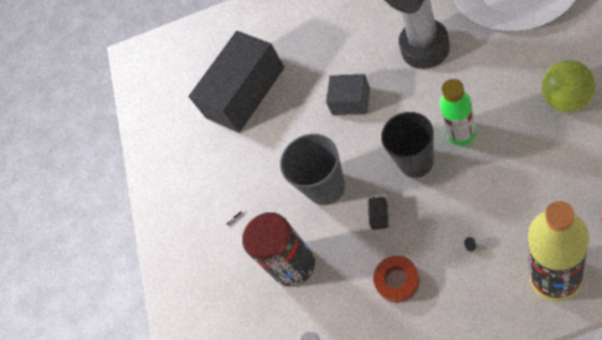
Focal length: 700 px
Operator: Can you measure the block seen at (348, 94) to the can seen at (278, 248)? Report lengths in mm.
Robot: 294
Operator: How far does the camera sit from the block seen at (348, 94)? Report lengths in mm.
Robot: 1072
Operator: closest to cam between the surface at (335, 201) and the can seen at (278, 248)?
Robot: can seen at (278, 248)
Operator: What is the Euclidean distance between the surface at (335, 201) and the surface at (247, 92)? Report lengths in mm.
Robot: 232
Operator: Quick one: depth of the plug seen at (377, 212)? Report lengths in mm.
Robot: 986
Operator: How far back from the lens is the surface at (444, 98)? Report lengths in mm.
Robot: 935
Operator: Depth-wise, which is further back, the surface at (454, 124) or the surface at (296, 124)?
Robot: surface at (296, 124)
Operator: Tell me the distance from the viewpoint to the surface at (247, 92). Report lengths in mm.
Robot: 1124
